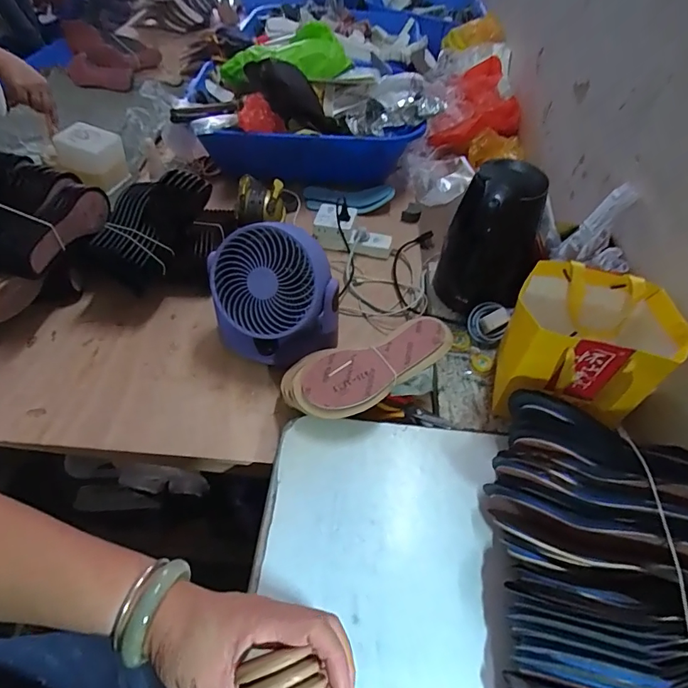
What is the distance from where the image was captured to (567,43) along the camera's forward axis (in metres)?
1.091

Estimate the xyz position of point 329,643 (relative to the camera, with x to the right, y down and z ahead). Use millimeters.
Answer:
(-9, 186, 281)

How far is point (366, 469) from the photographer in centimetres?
62.5

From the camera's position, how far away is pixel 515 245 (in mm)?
719

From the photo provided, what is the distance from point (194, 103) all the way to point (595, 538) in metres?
1.172

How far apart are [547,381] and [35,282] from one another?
80.6 cm

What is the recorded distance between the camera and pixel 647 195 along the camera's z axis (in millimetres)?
738

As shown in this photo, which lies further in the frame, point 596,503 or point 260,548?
point 260,548

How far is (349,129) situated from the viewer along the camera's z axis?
1.106 meters

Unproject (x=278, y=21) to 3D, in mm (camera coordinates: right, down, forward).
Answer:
(-226, -1112, 1561)

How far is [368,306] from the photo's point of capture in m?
0.913

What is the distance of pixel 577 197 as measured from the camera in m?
0.969

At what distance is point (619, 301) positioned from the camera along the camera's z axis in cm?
67.0

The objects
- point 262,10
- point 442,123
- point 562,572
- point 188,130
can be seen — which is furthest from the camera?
point 262,10

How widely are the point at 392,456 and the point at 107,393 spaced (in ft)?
1.562

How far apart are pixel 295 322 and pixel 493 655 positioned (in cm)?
49.0

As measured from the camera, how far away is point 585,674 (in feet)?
1.320

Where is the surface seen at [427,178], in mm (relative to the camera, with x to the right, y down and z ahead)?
(231, -460, 1259)

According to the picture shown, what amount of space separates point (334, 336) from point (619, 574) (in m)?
0.489

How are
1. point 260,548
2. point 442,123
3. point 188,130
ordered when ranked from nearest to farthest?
point 260,548, point 188,130, point 442,123

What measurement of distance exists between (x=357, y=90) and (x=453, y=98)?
0.393 metres

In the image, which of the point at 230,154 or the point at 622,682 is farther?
the point at 230,154

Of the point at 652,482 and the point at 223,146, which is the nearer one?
the point at 652,482
